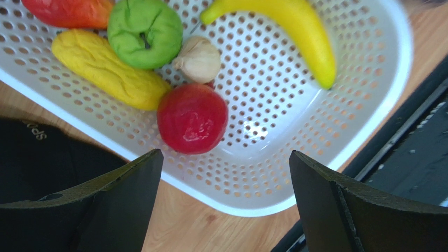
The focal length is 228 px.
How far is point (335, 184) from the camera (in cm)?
8.9
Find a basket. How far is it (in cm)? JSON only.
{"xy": [368, 121], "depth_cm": 20.4}
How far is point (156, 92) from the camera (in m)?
0.242
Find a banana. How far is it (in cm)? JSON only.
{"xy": [299, 31], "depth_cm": 22.7}
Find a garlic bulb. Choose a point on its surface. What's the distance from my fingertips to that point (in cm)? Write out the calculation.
Where the fingertips would meet: pixel (226, 157), depth ≈ 14.9 cm
Garlic bulb: pixel (198, 59), depth ≈ 22.3 cm
Ahead = object depth − fingertip depth = 22.3 − 14.9 = 7.4 cm
Right of the fingertips ≈ -2.7 cm
Down from the fingertips ≈ -8.6 cm
Straight-line distance = √(ahead² + right² + down²) = √(7.4² + (-2.7)² + (-8.6)²) = 11.7 cm
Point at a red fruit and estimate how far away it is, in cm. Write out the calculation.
Pixel: (192, 118)
Edges: (189, 83), (197, 154)
Span in pixels = √((197 − 189)² + (154 − 83)²) = 71 px
True span ≈ 7.2 cm
Depth = focal length × true span ÷ span in pixels = 228 × 7.2 ÷ 71 = 23.1 cm
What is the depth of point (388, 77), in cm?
19.7
